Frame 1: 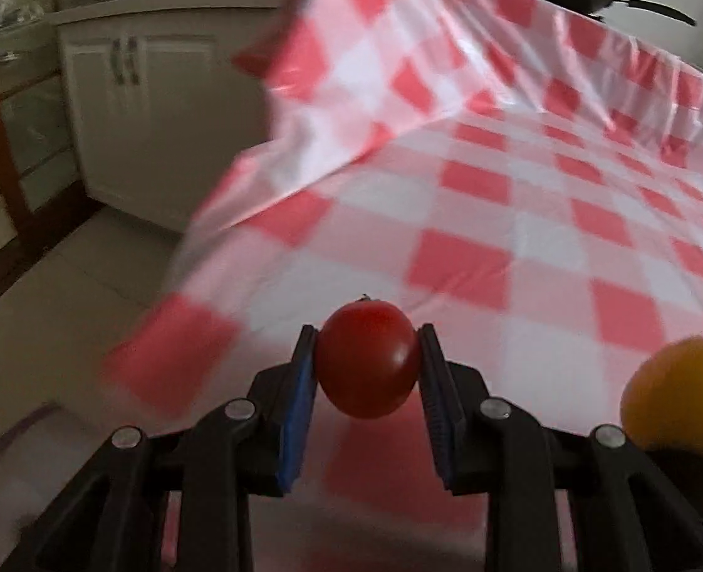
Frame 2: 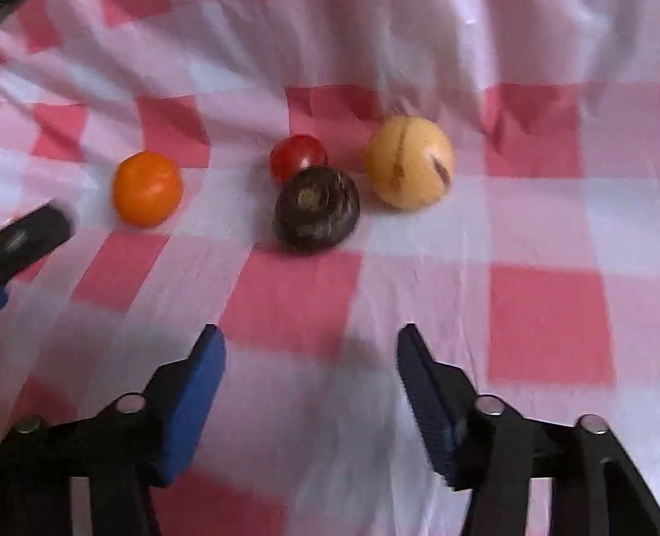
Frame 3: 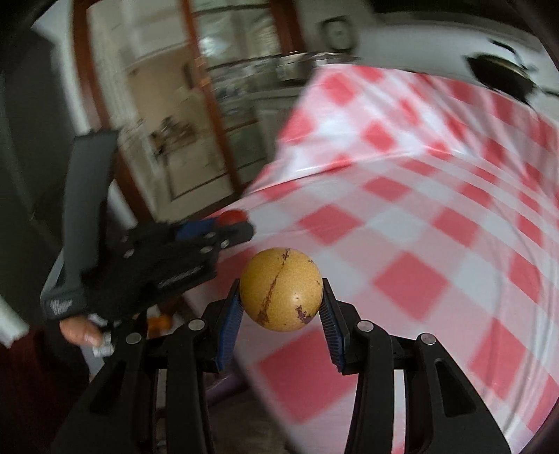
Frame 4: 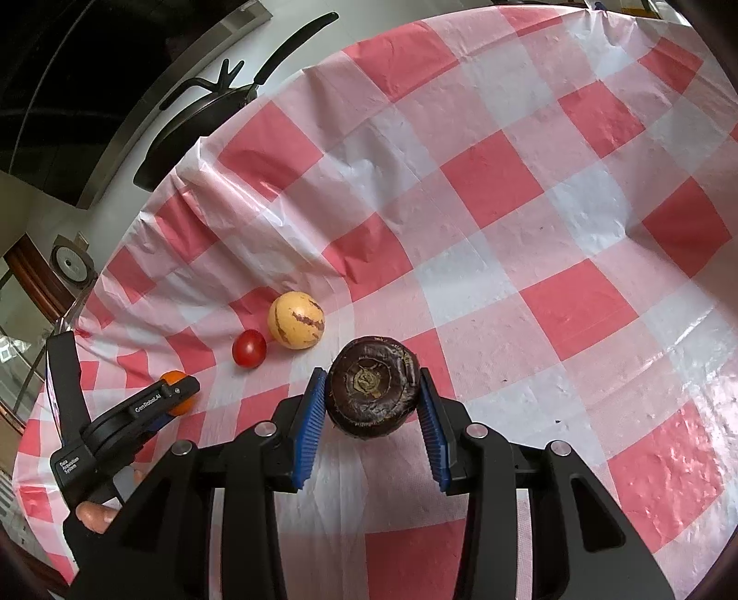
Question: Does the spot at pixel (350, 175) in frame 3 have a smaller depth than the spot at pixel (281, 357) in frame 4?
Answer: no

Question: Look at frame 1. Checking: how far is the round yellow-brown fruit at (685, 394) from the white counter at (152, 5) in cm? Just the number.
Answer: 97.3

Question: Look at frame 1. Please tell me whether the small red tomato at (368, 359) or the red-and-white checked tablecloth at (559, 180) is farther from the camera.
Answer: red-and-white checked tablecloth

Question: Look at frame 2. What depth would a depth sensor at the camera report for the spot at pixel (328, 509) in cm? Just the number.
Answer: 10.4

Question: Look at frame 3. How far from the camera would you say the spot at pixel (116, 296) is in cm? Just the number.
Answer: 8.2

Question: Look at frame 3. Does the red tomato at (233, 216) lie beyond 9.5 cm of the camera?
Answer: yes

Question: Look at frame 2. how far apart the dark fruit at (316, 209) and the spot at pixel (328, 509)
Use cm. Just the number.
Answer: 12.0

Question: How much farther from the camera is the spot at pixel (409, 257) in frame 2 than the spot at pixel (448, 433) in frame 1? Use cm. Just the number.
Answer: 8.6

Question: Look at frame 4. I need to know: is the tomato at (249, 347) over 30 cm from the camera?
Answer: no

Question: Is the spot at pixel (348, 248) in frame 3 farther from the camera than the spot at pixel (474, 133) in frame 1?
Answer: no

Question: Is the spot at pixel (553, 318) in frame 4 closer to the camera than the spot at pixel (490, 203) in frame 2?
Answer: yes

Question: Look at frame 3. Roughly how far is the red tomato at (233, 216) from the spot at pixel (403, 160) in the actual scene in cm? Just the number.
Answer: 31.3

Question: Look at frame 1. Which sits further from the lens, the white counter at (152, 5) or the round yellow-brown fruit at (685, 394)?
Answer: white counter

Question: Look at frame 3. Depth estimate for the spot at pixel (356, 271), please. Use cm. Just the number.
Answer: 17.9

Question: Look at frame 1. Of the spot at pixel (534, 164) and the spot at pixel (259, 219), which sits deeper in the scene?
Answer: spot at pixel (534, 164)

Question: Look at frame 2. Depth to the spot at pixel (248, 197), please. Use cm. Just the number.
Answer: 20.7

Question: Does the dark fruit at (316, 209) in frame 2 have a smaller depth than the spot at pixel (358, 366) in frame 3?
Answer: no

